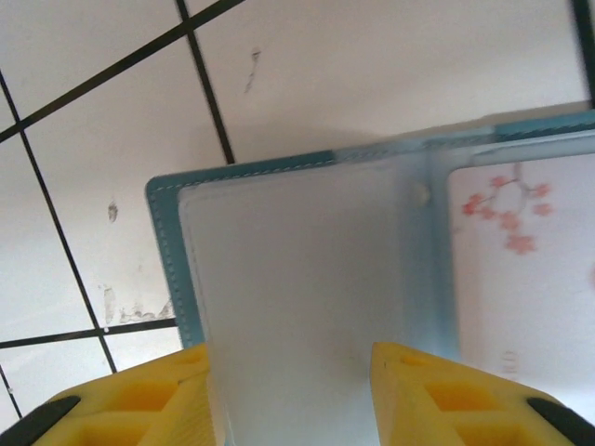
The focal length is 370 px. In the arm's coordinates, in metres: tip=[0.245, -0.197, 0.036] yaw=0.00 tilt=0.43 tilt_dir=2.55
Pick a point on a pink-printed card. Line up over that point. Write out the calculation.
Pink-printed card: at (522, 279)
Spot straight below the gripper: (334, 308)
Error right in the picture: about 0.053 m
Error up in the picture: about 0.018 m
Picture right, in the arm's axes = (cos(yaw), sin(yaw)) = (cos(0.00), sin(0.00)) = (1.000, 0.000)
Picture up, in the arm's axes = (-sin(yaw), cos(yaw)) = (0.000, 1.000)
Move = error right * picture right + error up * picture up = 0.053 * (1.000, 0.000) + 0.018 * (0.000, 1.000) = (0.053, 0.018) m
Target = tip + move = (0.245, -0.197) + (0.053, 0.018) = (0.298, -0.179) m
Length of the move = sqrt(0.053^2 + 0.018^2) = 0.056 m
Lined up already (within 0.02 m)? 0.056 >= 0.02, so no
